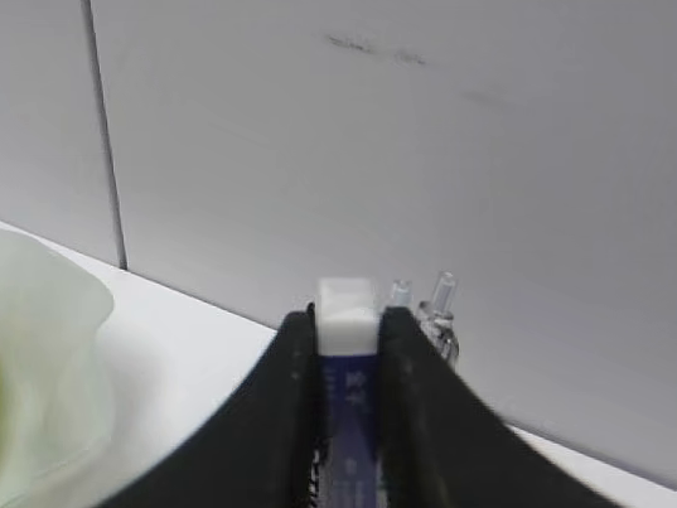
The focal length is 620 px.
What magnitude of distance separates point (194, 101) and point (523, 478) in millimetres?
263

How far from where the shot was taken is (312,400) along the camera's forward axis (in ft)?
0.34

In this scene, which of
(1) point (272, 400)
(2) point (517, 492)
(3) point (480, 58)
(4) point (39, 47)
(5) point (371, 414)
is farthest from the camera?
(4) point (39, 47)

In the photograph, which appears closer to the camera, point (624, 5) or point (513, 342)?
point (624, 5)

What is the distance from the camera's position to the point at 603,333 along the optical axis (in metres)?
0.27

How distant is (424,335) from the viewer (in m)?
0.11

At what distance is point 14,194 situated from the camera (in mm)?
397

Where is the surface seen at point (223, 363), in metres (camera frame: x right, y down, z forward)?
(-0.061, 0.058, 0.334)

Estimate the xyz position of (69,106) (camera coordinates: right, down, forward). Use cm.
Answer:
(-14.3, -7.9, 33.3)

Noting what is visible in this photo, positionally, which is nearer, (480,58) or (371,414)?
(371,414)

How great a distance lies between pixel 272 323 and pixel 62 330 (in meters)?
0.11

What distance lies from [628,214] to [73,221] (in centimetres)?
31.2

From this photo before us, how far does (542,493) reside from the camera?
0.214ft

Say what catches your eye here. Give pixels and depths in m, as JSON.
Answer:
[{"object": "eraser", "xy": [349, 386], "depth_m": 0.113}]

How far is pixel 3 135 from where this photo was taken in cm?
37.1

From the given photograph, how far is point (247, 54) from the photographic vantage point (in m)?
0.27

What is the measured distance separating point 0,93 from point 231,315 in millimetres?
179

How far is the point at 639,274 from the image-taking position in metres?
0.24
